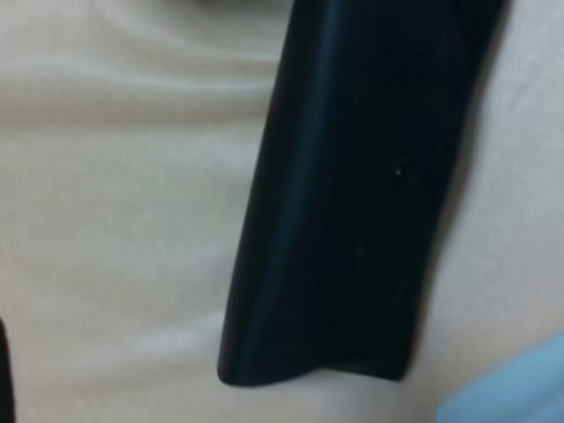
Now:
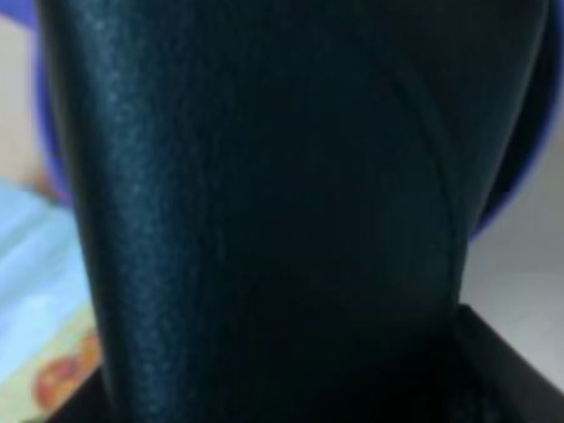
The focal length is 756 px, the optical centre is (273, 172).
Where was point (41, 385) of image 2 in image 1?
out of view
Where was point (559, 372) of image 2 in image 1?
out of view
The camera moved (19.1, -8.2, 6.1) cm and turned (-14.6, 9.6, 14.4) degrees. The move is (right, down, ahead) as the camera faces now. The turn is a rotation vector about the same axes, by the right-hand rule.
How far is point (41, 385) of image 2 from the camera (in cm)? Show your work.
Match in image 1: out of view, so can't triangulate
Depth by eye ≈ 24.6 cm
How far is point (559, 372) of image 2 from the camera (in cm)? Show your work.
Match in image 1: out of view, so can't triangulate
Depth by eye ≈ 30.3 cm
